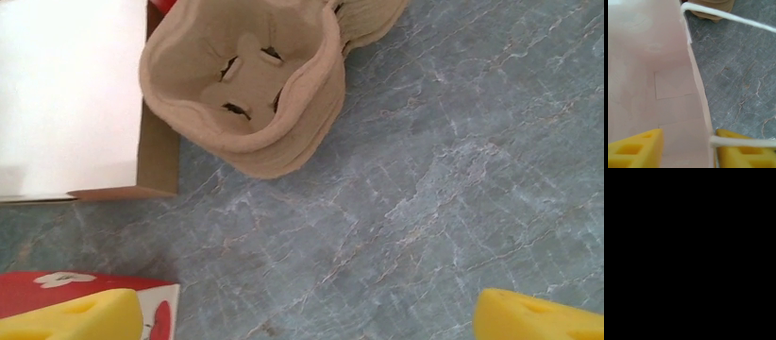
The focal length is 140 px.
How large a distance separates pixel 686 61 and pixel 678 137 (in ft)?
0.598

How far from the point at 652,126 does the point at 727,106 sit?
18.0cm

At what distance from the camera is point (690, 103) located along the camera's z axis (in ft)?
1.104

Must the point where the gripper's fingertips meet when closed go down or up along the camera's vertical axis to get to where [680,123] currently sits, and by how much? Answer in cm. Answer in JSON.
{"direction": "down", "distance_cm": 5.9}

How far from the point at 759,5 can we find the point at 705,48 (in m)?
0.188

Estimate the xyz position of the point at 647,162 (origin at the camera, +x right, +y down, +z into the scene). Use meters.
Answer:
(-0.020, 0.035, 0.060)

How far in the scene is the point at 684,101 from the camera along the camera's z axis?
0.338m

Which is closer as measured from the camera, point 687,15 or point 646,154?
point 646,154

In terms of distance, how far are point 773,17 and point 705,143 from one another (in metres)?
0.361

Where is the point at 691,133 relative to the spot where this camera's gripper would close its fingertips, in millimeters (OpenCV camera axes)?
(2, 81, 229)

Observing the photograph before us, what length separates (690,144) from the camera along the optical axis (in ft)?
1.046

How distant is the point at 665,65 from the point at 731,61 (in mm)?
163

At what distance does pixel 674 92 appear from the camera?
0.345m

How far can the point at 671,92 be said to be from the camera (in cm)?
34.5

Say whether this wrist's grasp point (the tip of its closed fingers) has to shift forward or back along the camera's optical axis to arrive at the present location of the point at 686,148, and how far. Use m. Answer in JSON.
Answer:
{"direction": "forward", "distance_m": 0.223}

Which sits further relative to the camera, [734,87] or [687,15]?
[687,15]

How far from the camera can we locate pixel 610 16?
15.4 cm

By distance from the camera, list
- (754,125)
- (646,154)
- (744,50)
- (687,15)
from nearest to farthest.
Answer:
(646,154) < (754,125) < (744,50) < (687,15)

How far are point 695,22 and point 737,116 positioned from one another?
0.879 feet

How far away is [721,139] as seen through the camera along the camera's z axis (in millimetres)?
74

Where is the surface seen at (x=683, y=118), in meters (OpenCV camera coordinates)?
(-0.022, 0.084, 0.330)

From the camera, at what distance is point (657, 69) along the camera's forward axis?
0.344m

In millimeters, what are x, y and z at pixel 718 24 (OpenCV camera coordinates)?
(71, -160, 372)

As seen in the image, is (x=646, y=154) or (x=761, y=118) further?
(x=761, y=118)

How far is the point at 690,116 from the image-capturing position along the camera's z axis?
1.083ft

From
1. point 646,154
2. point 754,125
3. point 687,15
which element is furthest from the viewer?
point 687,15

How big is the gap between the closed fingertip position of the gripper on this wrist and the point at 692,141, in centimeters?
24.7
